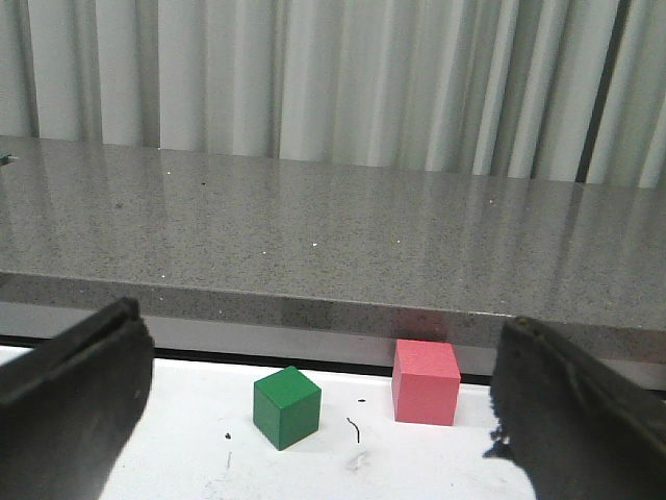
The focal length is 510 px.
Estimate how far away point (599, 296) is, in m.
0.622
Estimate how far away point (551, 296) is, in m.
0.613
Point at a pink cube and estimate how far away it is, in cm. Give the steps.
Position in the image: (427, 374)
Endpoints: (422, 422), (429, 342)
Span in the image = √((429 - 422)² + (422 - 342)²) = 80 px
Real span ≈ 8.1 cm
Distance from the camera = focal length · real span / span in the image = 510 · 8.1 / 80 = 51.6 cm
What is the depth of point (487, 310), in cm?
56.8
